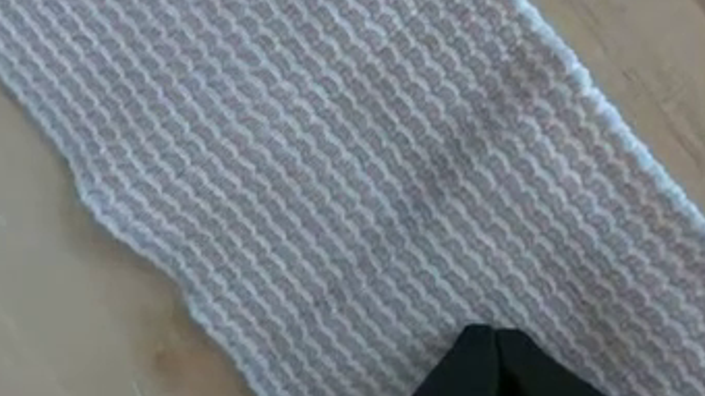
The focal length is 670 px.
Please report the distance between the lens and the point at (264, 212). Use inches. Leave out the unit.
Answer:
4.4
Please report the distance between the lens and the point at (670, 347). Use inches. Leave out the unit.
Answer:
3.8
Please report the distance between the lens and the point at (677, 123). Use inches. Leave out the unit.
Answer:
3.9
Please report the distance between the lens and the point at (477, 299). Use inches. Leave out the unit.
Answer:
4.1
